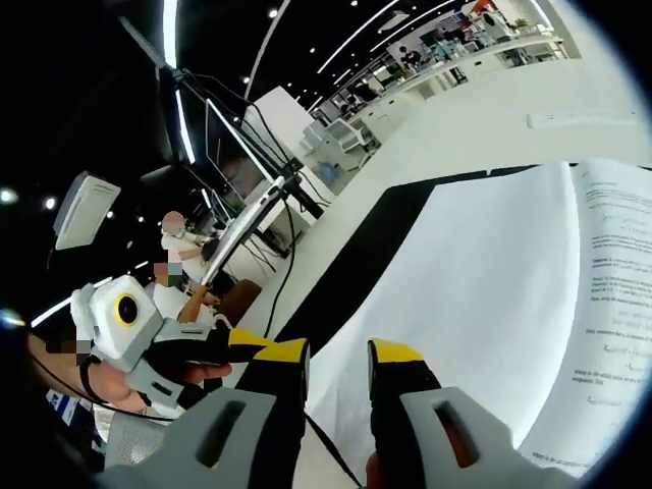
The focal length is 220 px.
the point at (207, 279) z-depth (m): 0.344
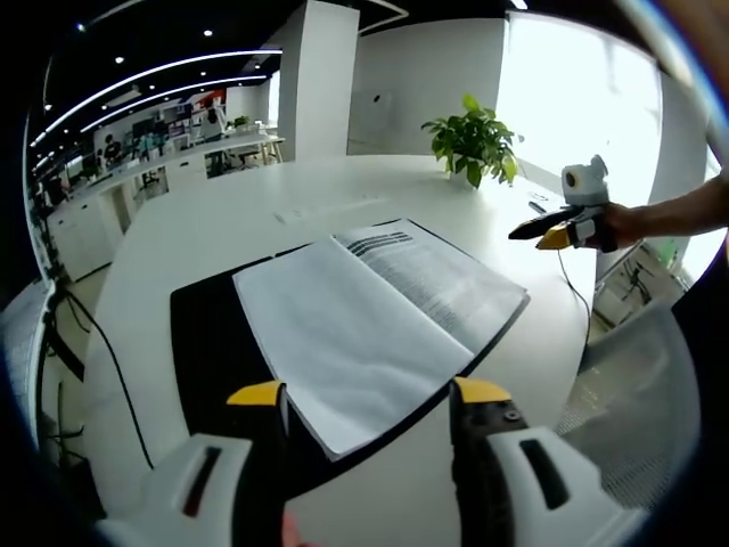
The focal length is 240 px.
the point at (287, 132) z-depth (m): 2.423
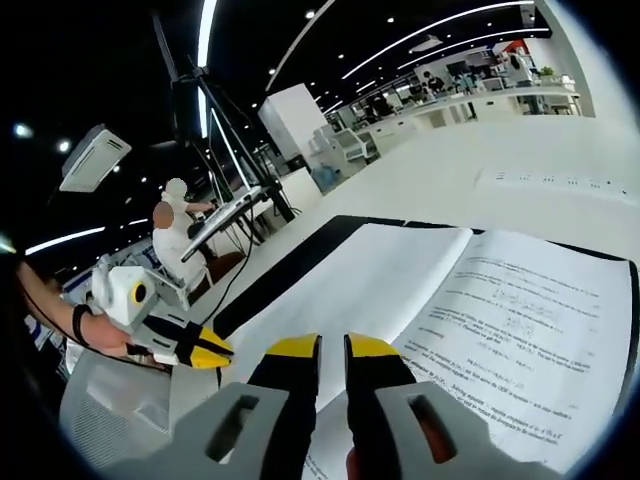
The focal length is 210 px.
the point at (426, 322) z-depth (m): 0.130
